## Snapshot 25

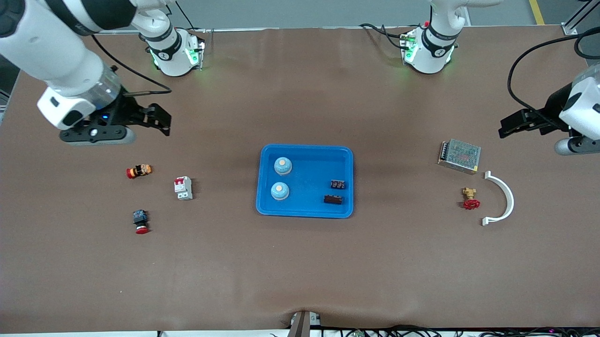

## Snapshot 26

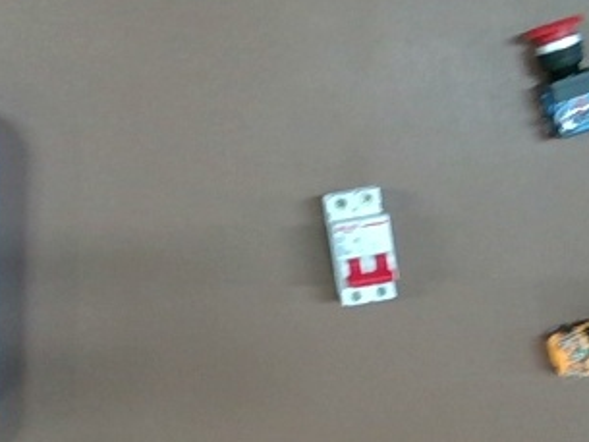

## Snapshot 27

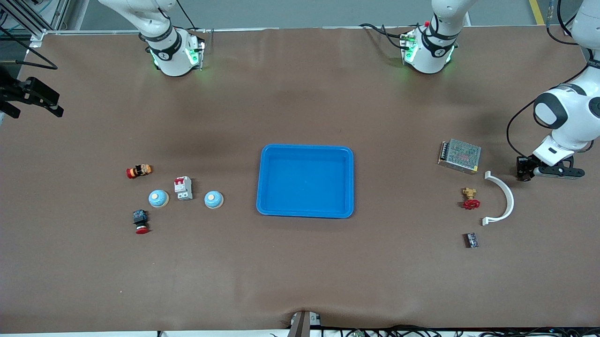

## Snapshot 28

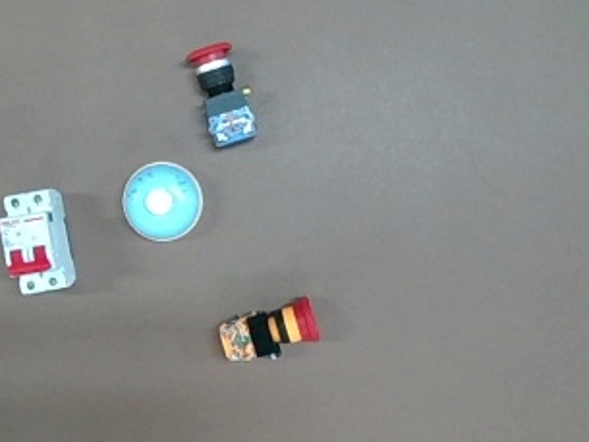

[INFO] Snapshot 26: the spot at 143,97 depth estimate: 54.3 cm.
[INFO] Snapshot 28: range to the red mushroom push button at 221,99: 58.4 cm.
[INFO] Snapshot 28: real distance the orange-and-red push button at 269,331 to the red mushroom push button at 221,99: 18.6 cm.
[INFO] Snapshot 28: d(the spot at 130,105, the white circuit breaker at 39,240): 13.8 cm.
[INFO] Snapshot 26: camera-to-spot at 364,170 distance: 55.2 cm.
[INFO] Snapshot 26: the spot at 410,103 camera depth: 54.9 cm.
